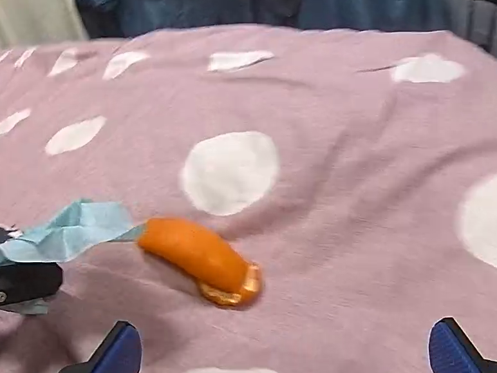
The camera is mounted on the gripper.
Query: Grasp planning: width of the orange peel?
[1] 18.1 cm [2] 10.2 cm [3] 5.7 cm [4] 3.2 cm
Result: 4
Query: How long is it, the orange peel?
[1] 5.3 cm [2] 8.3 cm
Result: 2
